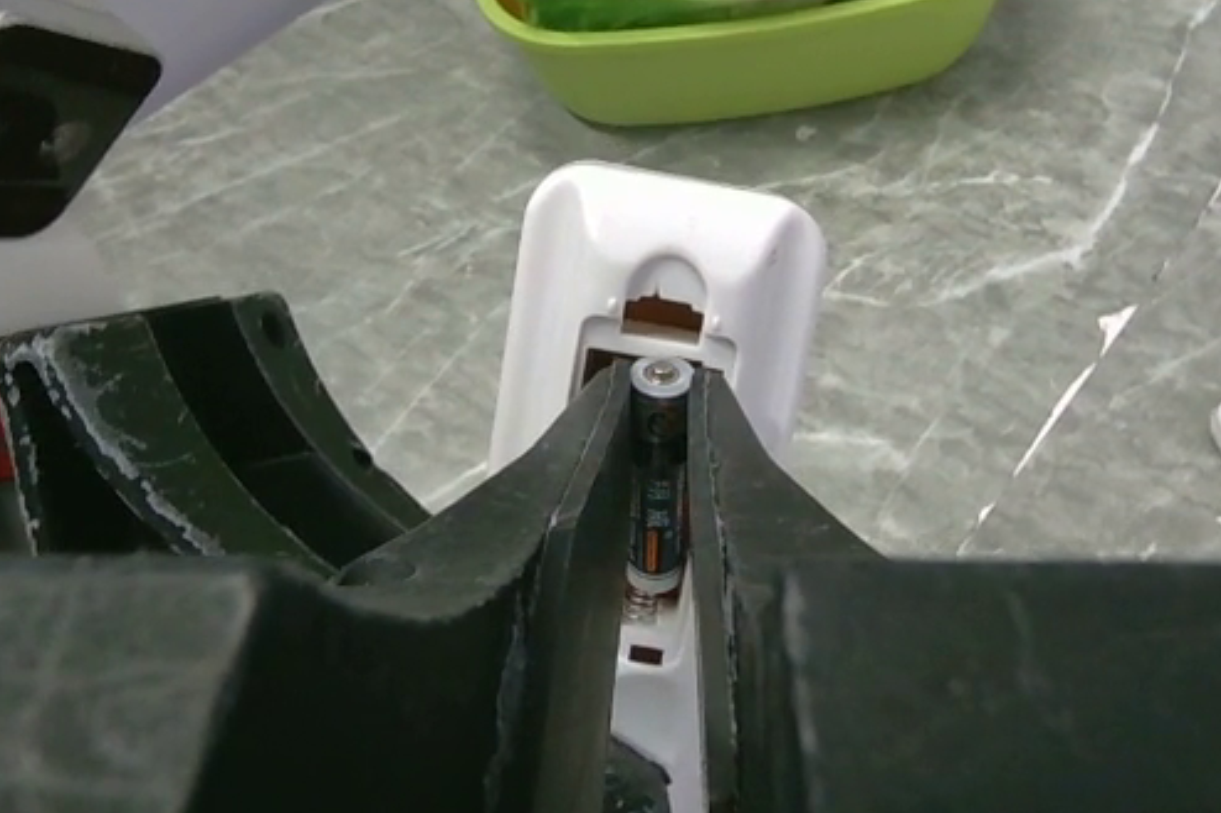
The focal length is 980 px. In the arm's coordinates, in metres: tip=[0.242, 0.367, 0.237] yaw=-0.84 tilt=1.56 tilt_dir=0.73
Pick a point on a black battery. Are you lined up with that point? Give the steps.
Black battery: pixel (658, 515)
Where the gripper would land, going straight down: (660, 394)
Error right in the picture ≈ -0.002 m
Error up in the picture ≈ -0.013 m
Picture right, in the arm's axes = (cos(yaw), sin(yaw)) = (cos(-0.84), sin(-0.84)) = (0.667, -0.745)
Picture up, in the arm's axes = (-sin(yaw), cos(yaw)) = (0.745, 0.667)
Move = error right × picture right + error up × picture up = -0.002 × (0.667, -0.745) + (-0.013) × (0.745, 0.667) = (-0.011, -0.007) m
Goal = tip + move = (0.242, 0.367) + (-0.011, -0.007) = (0.231, 0.360) m
Distance to move = √((-0.011)² + (-0.007)²) = 0.013 m
Lined up (within 0.02 m)? 0.013 < 0.02, so yes
